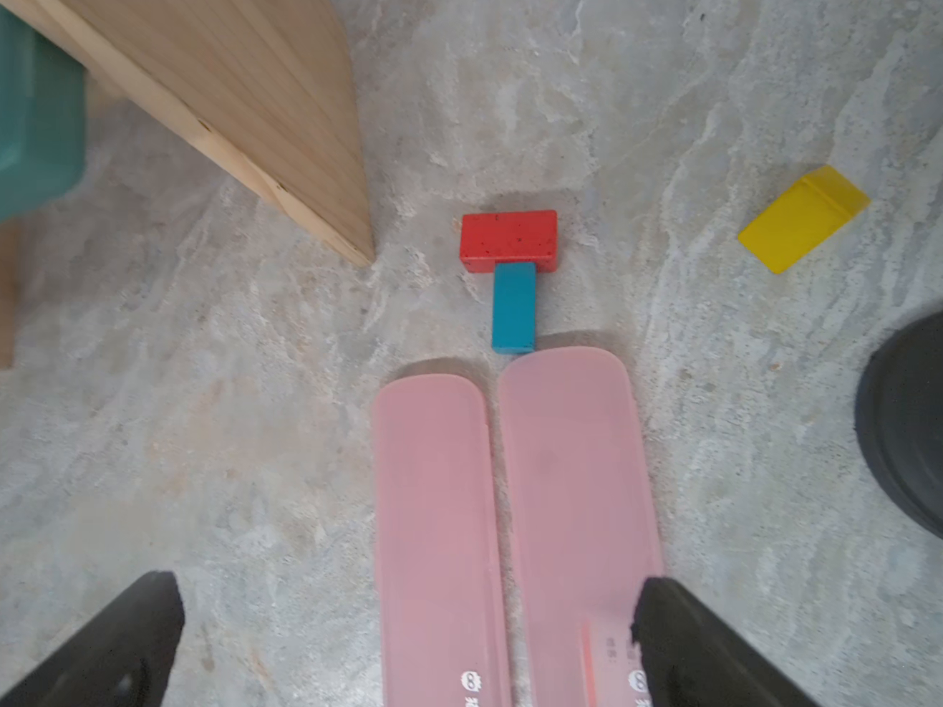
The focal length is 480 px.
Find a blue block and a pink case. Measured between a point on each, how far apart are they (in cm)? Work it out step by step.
Blue block: pixel (514, 276), depth ≈ 30.0 cm
Pink case: pixel (447, 679), depth ≈ 29.4 cm
Gap in the image plane ≈ 23.3 cm
Depth gap = 30.0 − 29.4 = 0.6 cm
Total distance = √(gap in the image plane² + depth gap²) = √(23.3² + 0.6²) = 23.3 cm
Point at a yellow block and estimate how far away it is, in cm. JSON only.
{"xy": [820, 201], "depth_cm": 24.7}
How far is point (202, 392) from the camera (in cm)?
39.0
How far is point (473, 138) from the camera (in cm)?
34.8
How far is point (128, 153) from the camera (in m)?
0.47
